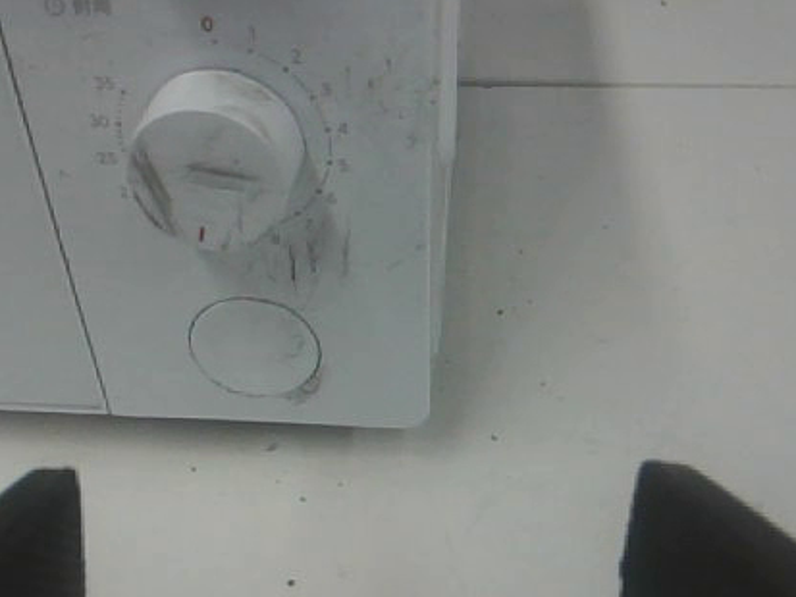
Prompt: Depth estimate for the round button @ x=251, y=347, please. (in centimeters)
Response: 25.8 centimeters

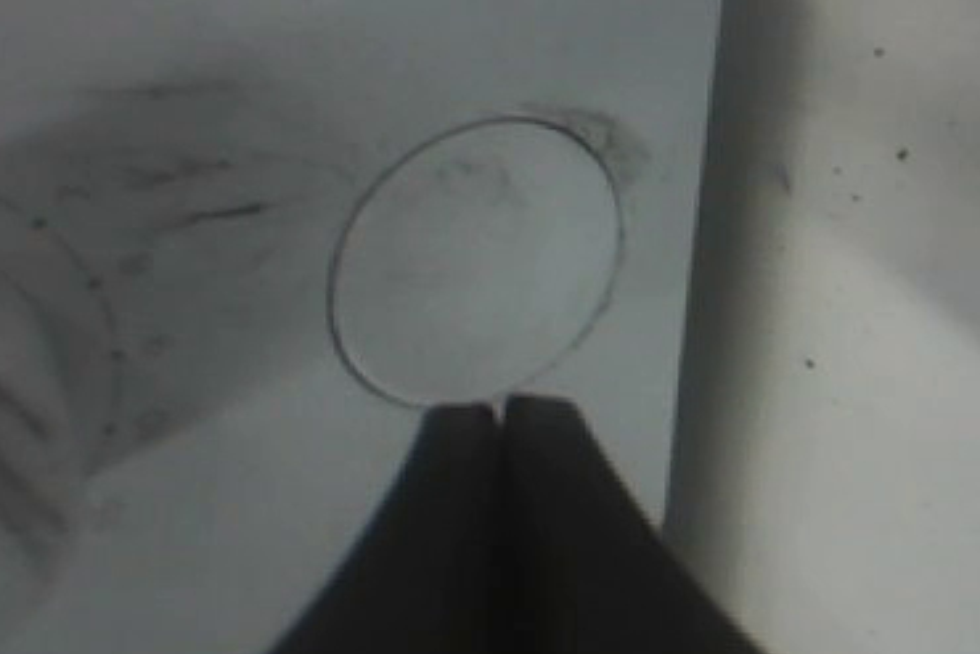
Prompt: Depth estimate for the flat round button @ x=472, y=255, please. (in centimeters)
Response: 14.1 centimeters

